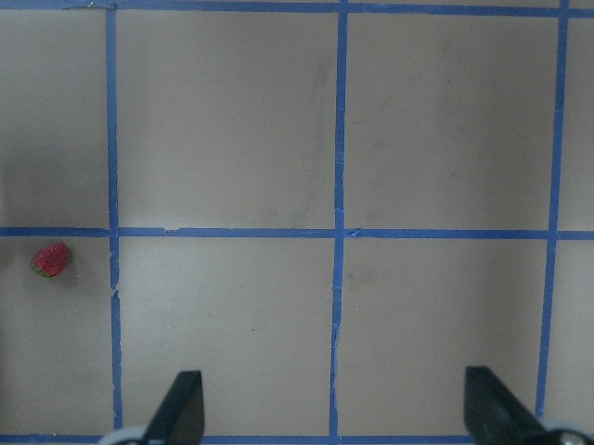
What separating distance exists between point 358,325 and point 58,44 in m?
0.44

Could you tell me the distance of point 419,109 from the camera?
1.509 ft

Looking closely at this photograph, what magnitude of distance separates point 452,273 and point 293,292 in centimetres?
17.6

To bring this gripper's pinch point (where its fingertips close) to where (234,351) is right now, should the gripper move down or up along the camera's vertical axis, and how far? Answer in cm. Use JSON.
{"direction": "down", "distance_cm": 8.4}

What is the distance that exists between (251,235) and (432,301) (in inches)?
8.36

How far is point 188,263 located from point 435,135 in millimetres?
300

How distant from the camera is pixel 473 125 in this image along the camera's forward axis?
46.2cm

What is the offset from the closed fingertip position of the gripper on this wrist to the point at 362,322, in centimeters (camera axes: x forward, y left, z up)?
(31.7, -5.9, -5.1)

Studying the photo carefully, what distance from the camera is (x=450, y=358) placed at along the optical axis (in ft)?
1.58

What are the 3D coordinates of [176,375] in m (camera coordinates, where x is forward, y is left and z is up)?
(0.477, 0.134, -0.168)

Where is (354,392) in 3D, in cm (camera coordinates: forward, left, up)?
(48.4, -6.3, -19.0)

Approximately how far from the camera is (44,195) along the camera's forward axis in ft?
1.51

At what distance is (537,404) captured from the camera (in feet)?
1.60

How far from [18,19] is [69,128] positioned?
12.4 cm

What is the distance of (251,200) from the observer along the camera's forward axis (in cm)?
46.4

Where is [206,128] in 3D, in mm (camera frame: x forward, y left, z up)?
(457, 97, 102)

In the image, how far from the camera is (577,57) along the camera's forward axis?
45.8 cm

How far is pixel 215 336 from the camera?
47.5 cm

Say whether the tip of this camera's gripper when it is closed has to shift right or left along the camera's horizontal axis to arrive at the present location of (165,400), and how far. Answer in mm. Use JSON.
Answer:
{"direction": "left", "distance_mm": 51}

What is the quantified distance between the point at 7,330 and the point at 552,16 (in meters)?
0.68

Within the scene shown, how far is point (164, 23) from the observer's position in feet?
1.47

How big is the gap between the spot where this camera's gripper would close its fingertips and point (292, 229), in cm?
31.2
